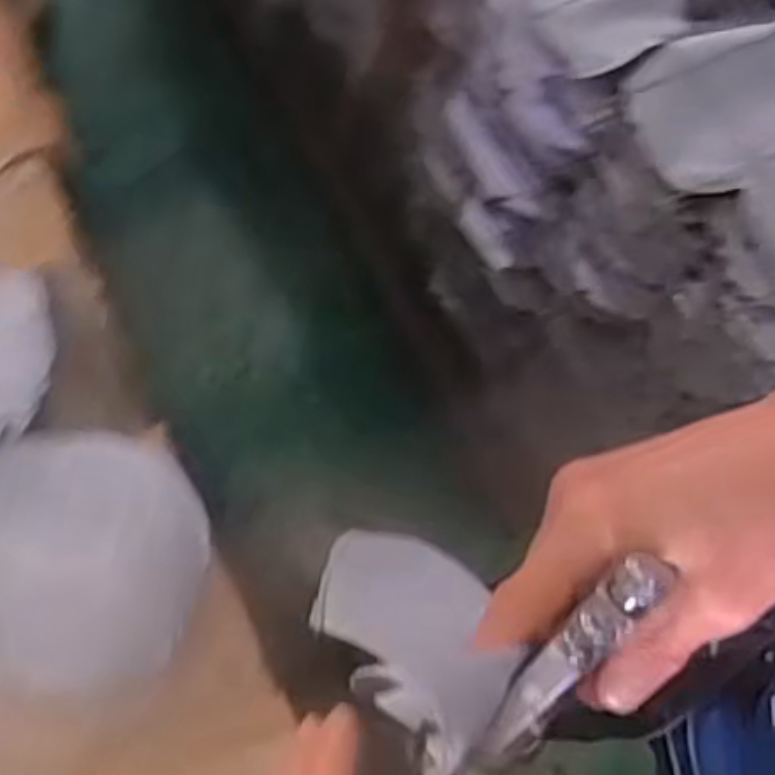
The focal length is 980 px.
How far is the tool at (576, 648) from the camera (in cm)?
33.3
